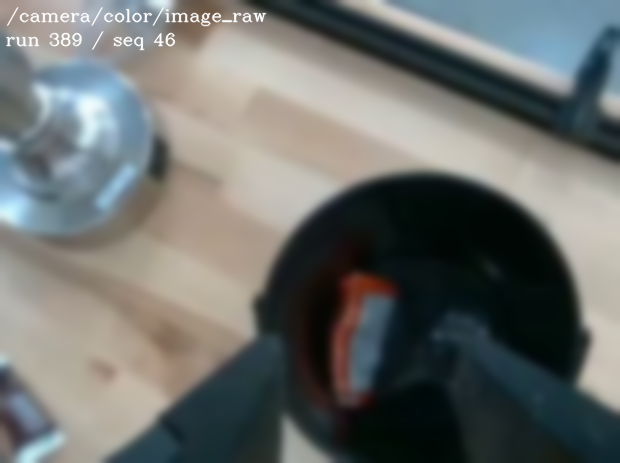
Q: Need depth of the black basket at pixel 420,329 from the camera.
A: 41.4 cm
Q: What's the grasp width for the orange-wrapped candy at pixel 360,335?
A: 3.3 cm
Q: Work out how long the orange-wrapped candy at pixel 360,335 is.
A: 8.1 cm
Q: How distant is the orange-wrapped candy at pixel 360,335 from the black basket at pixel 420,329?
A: 4.1 cm
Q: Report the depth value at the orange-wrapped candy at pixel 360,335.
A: 40.2 cm
